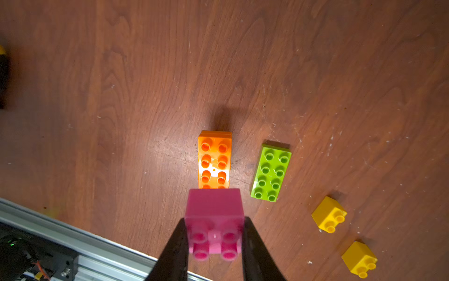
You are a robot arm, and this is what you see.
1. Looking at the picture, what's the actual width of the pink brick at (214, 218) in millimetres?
30 millimetres
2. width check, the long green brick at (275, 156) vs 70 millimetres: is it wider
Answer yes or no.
no
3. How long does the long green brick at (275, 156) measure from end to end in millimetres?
64 millimetres
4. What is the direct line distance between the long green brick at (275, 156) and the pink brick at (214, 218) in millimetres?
117 millimetres
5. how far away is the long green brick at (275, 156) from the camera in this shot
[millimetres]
176 millimetres
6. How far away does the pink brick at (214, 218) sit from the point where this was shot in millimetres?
82 millimetres
